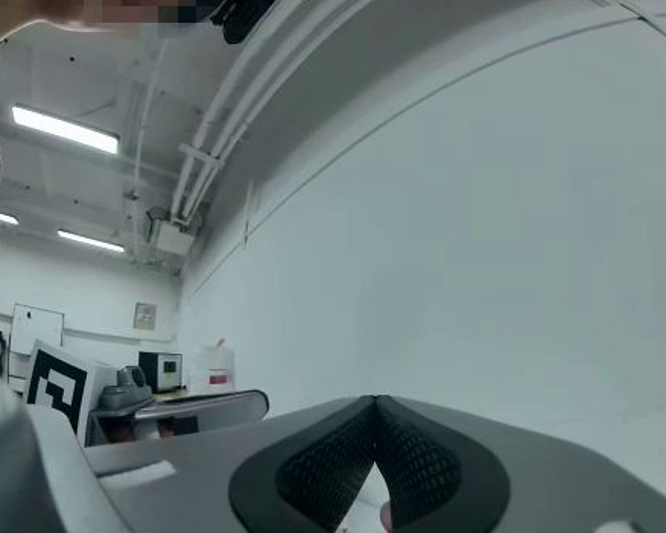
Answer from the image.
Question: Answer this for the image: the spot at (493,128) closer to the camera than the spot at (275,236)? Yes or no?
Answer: Yes.

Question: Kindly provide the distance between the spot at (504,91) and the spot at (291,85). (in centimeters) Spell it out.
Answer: Two hundred sixty-three centimetres.

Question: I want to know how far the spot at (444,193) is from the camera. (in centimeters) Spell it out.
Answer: Sixty-one centimetres.

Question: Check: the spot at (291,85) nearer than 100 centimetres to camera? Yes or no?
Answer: No.

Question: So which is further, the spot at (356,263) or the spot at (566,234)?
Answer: The spot at (356,263).

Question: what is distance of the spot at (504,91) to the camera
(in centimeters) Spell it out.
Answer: Fifty-one centimetres.

